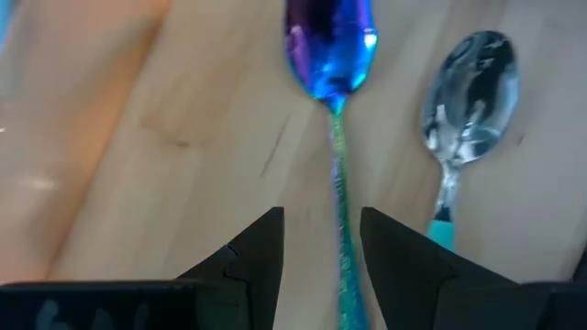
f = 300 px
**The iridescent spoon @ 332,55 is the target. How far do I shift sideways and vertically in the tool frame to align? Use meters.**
The gripper should go 0.005 m to the right and 0.057 m up.

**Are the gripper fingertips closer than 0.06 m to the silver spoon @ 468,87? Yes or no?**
no

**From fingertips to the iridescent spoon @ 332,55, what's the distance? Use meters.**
Around 0.071 m to the iridescent spoon @ 332,55.

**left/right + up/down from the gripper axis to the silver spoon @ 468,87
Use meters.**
Aligning the claw with the silver spoon @ 468,87 in the gripper's frame takes 0.065 m to the right and 0.044 m up.

